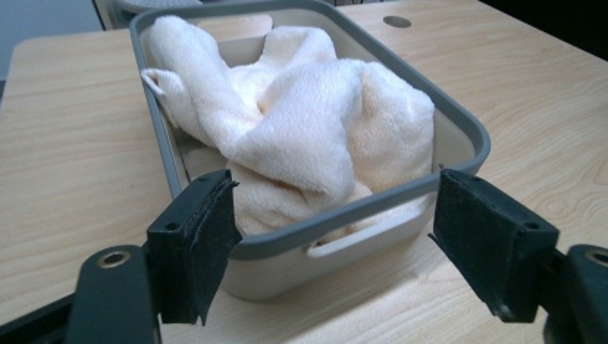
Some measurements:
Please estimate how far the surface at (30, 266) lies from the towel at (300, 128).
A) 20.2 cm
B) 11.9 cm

A

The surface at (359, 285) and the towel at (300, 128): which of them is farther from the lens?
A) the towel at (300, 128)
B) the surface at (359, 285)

B

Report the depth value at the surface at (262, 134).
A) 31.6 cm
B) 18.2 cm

B

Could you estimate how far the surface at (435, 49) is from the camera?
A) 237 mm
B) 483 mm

B

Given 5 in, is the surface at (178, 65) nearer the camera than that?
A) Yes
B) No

B

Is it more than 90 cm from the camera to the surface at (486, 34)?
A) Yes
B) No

B

